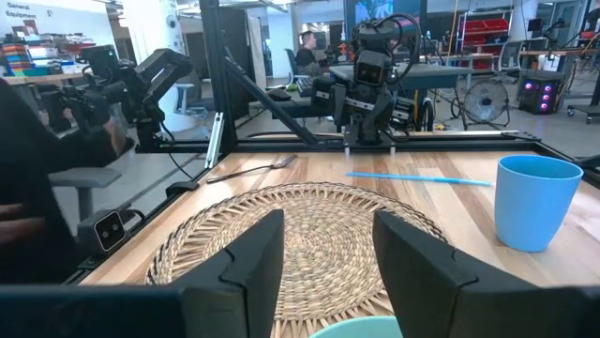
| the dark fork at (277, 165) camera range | 711 mm |
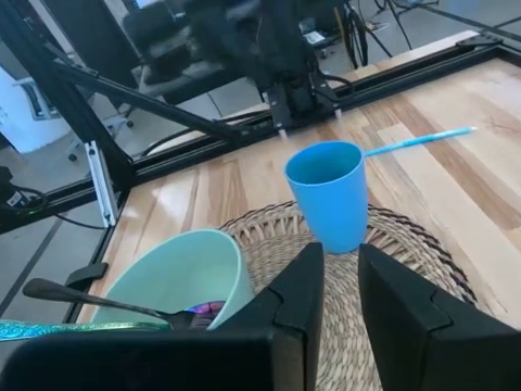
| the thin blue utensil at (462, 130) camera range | 509 mm |
